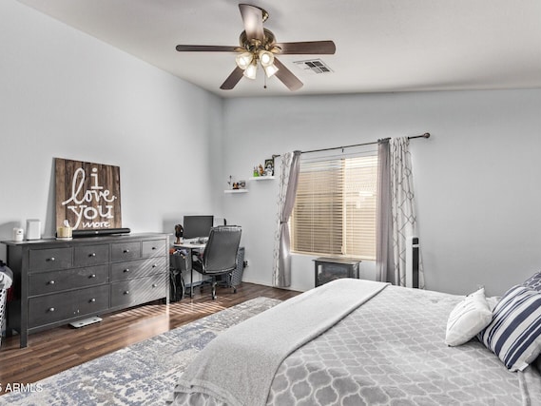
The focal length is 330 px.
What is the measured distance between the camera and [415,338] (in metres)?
1.68

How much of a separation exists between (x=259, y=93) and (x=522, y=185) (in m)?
3.73

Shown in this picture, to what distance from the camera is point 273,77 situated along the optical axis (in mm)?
4321

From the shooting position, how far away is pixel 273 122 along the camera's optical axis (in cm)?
539

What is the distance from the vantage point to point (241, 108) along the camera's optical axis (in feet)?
18.9

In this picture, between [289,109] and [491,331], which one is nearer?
[491,331]

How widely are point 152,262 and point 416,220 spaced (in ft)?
11.0

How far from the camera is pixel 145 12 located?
3.08 metres

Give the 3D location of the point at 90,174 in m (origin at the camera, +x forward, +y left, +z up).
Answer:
(3.95, 2.09, 0.33)

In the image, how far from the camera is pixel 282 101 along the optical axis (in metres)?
5.29

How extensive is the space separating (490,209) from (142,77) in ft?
15.3

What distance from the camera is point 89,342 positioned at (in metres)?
3.06

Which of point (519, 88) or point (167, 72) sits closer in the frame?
point (519, 88)

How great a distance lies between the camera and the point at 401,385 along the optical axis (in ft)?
4.10

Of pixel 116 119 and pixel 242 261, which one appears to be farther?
pixel 242 261

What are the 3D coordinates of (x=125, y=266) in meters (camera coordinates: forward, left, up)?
(3.84, 1.64, -0.72)

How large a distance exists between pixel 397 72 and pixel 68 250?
152 inches

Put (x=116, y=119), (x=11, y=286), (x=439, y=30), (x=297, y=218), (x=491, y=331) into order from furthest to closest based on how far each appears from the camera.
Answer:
(x=297, y=218)
(x=116, y=119)
(x=11, y=286)
(x=439, y=30)
(x=491, y=331)

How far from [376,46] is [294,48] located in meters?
0.91

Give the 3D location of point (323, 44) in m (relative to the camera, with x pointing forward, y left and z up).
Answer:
(2.47, -0.40, 1.18)

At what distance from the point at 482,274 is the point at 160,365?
141 inches

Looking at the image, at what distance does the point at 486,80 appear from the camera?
347 cm

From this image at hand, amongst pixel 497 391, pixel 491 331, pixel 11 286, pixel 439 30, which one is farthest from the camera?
pixel 11 286
